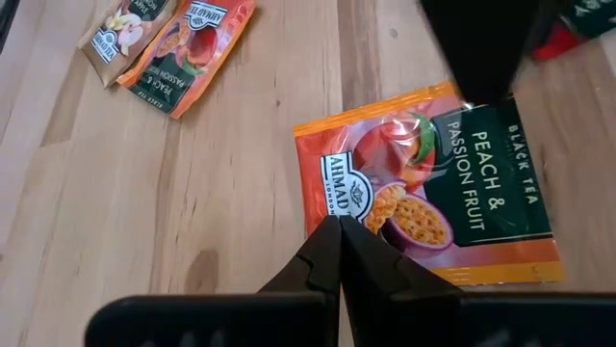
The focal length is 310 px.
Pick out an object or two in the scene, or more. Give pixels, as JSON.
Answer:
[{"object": "orange peach sachet", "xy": [434, 188]}]

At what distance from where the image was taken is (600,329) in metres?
0.036

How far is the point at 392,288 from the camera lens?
60mm

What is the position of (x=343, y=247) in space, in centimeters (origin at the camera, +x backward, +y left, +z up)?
(-8.7, -0.8, -2.0)

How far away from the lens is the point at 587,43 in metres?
0.097

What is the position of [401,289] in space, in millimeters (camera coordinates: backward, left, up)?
(-59, -17, -22)

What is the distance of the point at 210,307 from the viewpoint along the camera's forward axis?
35 mm

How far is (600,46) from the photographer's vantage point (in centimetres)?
9.7

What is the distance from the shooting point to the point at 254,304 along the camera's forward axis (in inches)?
1.36

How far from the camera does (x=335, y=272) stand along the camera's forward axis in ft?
0.218

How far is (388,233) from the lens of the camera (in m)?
0.104
